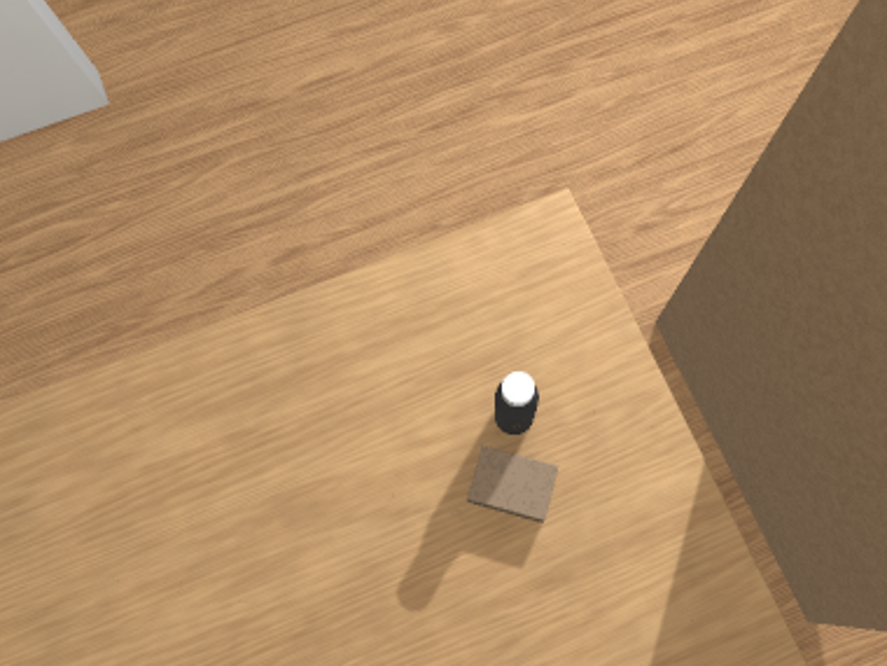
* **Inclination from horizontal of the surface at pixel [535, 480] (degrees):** 0 degrees
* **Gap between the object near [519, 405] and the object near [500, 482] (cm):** 2.4 cm
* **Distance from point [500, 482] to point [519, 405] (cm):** 9.9 cm
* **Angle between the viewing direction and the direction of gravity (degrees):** 20 degrees
